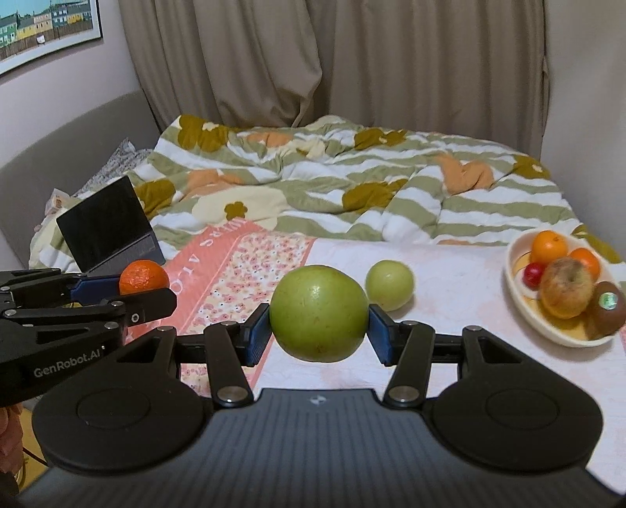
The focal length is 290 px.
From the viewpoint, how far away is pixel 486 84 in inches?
42.92

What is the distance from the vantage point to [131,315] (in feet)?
0.40

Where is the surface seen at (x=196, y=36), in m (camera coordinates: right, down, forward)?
(-0.614, -1.040, 1.133)

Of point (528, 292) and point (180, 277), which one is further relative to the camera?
point (180, 277)

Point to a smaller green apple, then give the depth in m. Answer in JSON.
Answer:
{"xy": [390, 285], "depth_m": 0.291}

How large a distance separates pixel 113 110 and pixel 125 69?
309mm

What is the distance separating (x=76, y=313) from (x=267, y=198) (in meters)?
0.74

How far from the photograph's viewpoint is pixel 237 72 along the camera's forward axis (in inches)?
47.73

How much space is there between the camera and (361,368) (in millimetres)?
263

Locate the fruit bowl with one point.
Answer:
(520,296)

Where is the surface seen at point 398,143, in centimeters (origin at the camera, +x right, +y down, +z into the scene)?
(32.6, -38.8, 109.7)

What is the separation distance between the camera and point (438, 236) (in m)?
0.68

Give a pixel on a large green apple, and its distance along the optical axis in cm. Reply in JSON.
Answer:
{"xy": [319, 313], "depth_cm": 11.3}

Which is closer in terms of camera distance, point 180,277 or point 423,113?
point 180,277

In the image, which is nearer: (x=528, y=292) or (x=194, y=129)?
(x=528, y=292)

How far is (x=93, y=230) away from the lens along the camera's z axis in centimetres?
72.3

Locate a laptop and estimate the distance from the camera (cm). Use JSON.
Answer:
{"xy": [112, 230], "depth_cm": 75.8}

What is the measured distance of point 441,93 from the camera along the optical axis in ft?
3.86

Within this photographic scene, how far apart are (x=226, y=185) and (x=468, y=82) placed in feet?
3.85

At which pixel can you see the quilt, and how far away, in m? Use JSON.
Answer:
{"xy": [352, 175], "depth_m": 0.945}

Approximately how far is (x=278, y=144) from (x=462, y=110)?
912mm

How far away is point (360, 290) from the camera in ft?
0.42
